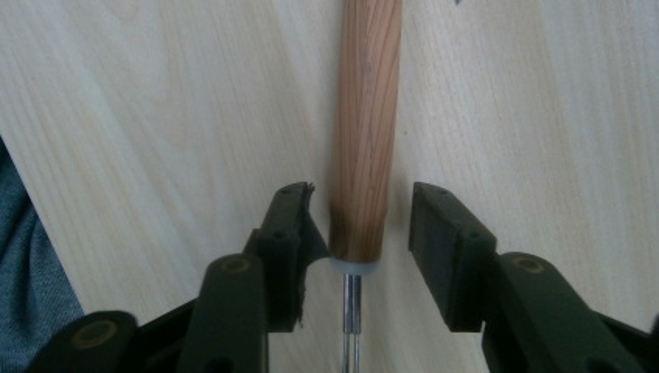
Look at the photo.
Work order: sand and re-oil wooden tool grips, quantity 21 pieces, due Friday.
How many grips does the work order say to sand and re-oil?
The work order calls for 21 pieces.
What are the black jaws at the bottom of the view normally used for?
They are used to grasp and hold objects.
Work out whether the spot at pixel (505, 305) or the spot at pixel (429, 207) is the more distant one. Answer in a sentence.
In terms of distance to the camera, between the spot at pixel (505, 305) and the spot at pixel (429, 207) the larger belongs to the spot at pixel (429, 207).
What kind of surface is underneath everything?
A light wood-grain surface
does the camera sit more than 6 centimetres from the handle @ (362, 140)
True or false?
True
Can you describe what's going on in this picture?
Two black gripper fingers are open on either side of a tool with a wooden handle and a thin metal shaft. The tool lies on a pale wood-grain surface. A bit of blue denim-like fabric shows at the left edge.
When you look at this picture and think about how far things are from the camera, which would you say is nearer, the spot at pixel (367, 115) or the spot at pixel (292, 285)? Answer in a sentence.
Between the spot at pixel (367, 115) and the spot at pixel (292, 285), the one closer to the camera is the spot at pixel (292, 285).
